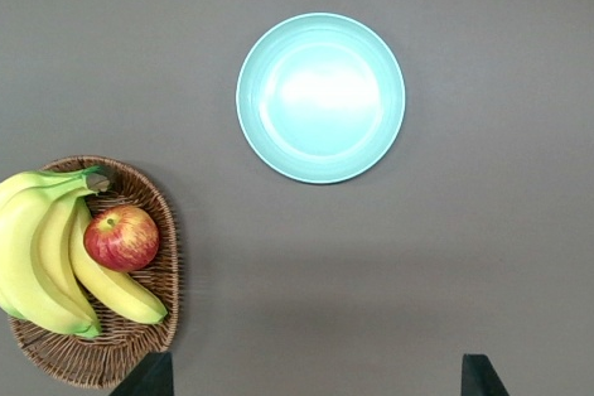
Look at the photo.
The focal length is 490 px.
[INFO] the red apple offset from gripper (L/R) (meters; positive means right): -0.237
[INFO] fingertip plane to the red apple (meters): 0.365
